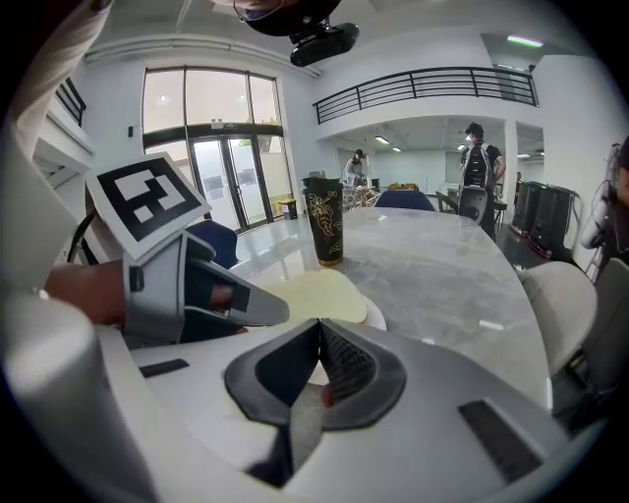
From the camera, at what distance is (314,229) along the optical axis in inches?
12.69

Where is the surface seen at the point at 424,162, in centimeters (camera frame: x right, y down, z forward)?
(379.4, -304.5, 423.4)

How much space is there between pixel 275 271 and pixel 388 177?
635.3 cm

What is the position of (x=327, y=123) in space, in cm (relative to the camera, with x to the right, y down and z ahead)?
(28.9, -368.2, 364.9)

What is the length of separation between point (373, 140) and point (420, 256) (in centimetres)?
563.8

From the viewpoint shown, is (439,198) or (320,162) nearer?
(439,198)

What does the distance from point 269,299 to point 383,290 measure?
7.88 inches

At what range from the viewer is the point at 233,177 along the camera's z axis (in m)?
2.951

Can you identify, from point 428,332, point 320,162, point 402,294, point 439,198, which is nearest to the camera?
point 428,332

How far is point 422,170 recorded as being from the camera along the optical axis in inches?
173.57

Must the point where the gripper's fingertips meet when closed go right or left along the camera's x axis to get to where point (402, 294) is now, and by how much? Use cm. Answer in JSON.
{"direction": "right", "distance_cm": 15.2}

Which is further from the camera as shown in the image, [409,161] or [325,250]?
[409,161]

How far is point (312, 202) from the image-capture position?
0.957 feet

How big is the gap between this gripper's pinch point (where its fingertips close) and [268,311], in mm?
46

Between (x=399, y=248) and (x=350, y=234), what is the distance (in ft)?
0.585

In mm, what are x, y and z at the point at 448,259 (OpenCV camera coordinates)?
(312, 29, 288)

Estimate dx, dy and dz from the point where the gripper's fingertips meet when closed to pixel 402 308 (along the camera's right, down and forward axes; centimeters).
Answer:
(13.7, 4.2, 9.6)

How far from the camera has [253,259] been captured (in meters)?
0.420

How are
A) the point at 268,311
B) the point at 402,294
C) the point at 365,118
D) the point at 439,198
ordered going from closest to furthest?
the point at 268,311 → the point at 402,294 → the point at 439,198 → the point at 365,118

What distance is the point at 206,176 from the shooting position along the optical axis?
254.9 centimetres

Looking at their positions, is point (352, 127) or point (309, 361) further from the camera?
point (352, 127)

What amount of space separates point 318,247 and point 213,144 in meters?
3.811

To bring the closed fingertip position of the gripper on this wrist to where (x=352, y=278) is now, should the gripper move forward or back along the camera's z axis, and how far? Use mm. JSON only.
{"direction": "forward", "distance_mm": 183}

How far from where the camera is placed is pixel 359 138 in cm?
414.7

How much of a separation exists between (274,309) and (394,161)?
6.512 metres

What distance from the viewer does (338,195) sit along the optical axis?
288 millimetres

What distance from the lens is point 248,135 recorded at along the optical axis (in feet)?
9.377
